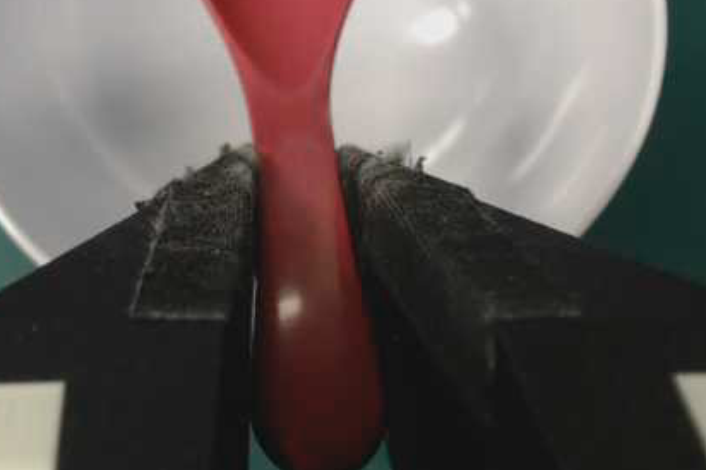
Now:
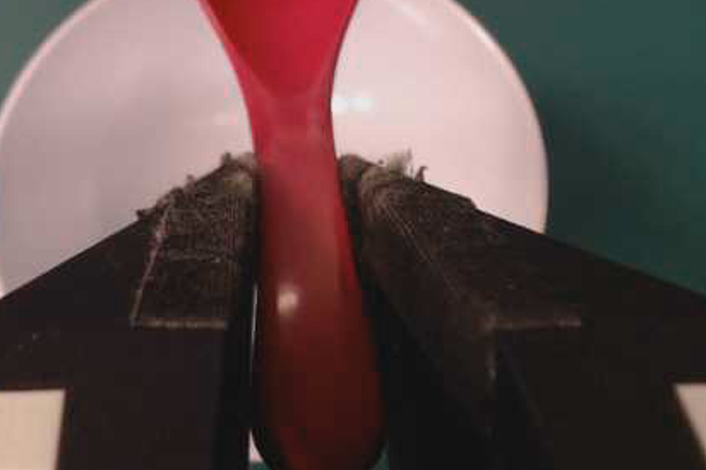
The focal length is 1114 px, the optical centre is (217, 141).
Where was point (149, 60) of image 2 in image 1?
out of view
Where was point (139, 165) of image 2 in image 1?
[140, 7]
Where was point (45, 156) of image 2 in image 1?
out of view
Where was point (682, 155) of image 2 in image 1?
out of view
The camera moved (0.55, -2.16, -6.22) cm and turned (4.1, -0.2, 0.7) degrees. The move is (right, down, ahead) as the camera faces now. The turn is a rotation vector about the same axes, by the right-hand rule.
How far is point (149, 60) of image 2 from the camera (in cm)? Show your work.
In image 1: out of view, so can't triangulate
Depth ≈ 35.0 cm
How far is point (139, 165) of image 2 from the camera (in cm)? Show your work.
In image 1: (140, 7)
Lens distortion: small
Without the rotation = (140, 7) rotated by (-4.1, 0.2, -0.7) degrees = (143, 88)
Disparity in y = 88 − 165 = -77 px
Pixels from centre = 88 − 141 = -53 px
Depth = (focal length × move down − pixels from centre × move ahead) ÷ disparity = (1114 × (-2.16) − (-53) × (-6.22)) ÷ (-77) = (-2406.24 − 329.66) ÷ (-77) = -2735.9 ÷ (-77) = 35.5 cm
